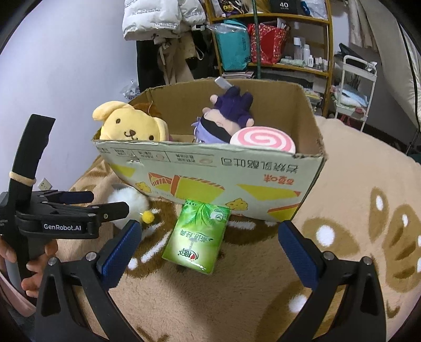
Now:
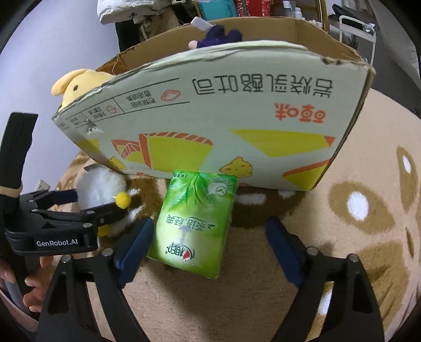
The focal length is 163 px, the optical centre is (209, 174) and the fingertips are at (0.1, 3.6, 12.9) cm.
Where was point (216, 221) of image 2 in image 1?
[214, 236]
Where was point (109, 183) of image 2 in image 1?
[137, 201]
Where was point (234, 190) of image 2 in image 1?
[227, 218]
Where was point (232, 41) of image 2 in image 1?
[245, 105]
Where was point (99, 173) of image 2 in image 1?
[128, 192]
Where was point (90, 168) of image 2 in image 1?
[120, 187]
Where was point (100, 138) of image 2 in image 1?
[138, 168]
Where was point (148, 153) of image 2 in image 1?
[176, 187]
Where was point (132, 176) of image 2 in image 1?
[153, 198]
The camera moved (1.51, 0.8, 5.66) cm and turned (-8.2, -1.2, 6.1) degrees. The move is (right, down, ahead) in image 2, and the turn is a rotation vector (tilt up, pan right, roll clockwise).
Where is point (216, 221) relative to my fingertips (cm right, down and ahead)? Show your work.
Same point in image 1: (214, 236)
Lens distortion: too large to triangulate
Depth ≈ 10.6 cm
Right of the camera = (x − centre x) × depth ÷ focal length = (216 − 209) × 10.6 ÷ 163 = 0.5 cm
Down from the camera = (y − centre y) × depth ÷ focal length = (221 − 174) × 10.6 ÷ 163 = 3.1 cm
Offset = (right, down, depth) − fingertips = (0.5, 3.1, 10.6) − (0.1, 3.6, 12.9) = (0.4, -0.5, -2.3) cm
If I closed now, would that point be between the fingertips? maybe
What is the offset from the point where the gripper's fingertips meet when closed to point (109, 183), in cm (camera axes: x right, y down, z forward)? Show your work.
Same point in image 1: (137, 201)
Lens distortion: too large to triangulate
Depth ≈ 14.0 cm
Right of the camera ≈ -10.1 cm
Down from the camera ≈ 0.9 cm
Offset = (right, down, depth) − fingertips = (-10.1, 0.9, 14.0) − (0.1, 3.6, 12.9) = (-10.2, -2.7, 1.1) cm
If I closed now, would that point be between the fingertips? no
